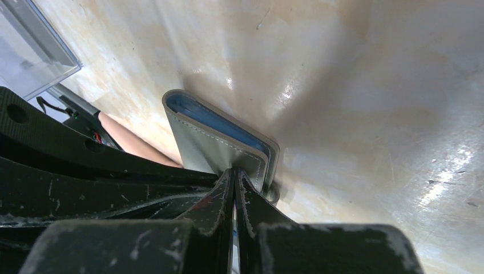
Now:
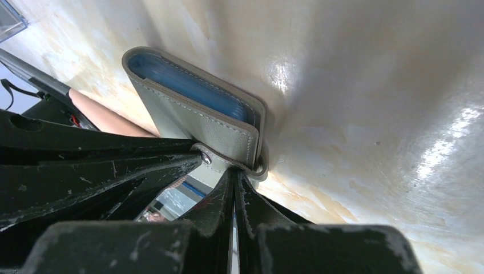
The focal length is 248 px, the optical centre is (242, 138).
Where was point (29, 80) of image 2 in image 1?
[59, 98]
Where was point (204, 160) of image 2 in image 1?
hidden
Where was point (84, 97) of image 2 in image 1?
[113, 122]
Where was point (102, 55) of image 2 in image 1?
[145, 101]
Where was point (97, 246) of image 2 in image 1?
on the gripper
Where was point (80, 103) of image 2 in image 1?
[109, 126]
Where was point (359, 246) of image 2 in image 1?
on the gripper
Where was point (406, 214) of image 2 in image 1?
hidden
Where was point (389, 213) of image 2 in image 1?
hidden
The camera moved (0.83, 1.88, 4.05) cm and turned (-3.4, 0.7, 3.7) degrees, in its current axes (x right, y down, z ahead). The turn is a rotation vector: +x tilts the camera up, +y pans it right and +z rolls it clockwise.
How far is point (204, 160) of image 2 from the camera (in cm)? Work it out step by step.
Match in image 1: hidden, so can't triangulate
Estimated depth ≈ 14.5 cm
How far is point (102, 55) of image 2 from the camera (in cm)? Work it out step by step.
Match in image 1: (145, 101)
Lens distortion: small
Corrected for the turn = (145, 101) rotated by (3.4, -0.7, -3.7) degrees = (138, 92)
Disparity in y = 92 - 55 = 37 px
Pixels from centre = 92 - 138 = -46 px
Depth = (focal length · move down - pixels from centre · move ahead) / disparity = (248 · 1.88 - (-46) · 4.05) / 37 = (466.24 - (-186.3)) / 37 = 652.54 / 37 = 17.6 cm
